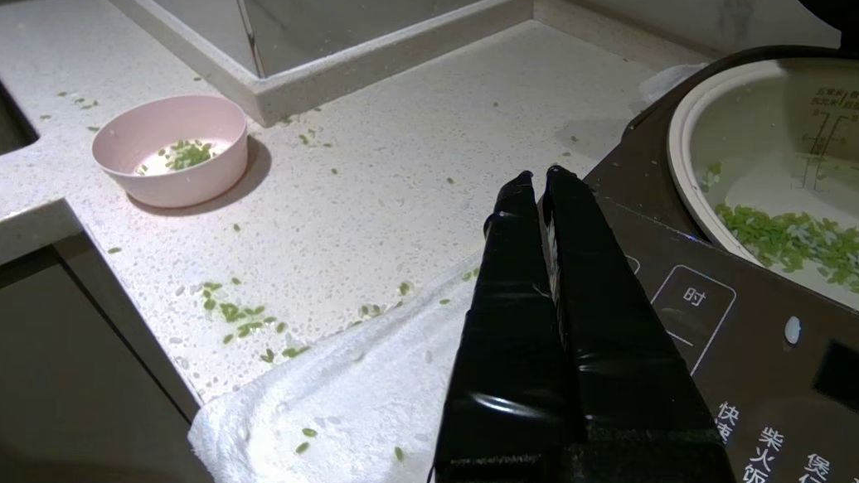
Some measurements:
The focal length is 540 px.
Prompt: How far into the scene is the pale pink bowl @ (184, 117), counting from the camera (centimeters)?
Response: I'd say 49.1 cm.

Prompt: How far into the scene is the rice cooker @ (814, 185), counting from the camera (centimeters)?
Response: I'd say 36.3 cm.

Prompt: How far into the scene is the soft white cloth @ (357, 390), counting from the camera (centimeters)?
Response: I'd say 32.7 cm.

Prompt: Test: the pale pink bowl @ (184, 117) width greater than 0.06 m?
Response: Yes.

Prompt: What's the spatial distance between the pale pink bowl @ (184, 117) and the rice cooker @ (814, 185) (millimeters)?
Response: Best guess: 529 mm.

